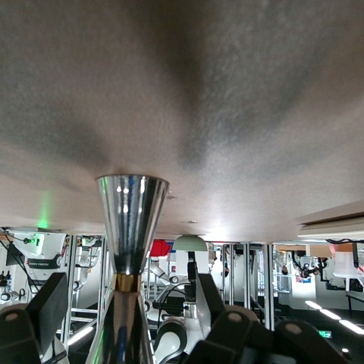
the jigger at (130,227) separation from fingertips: 43 millimeters
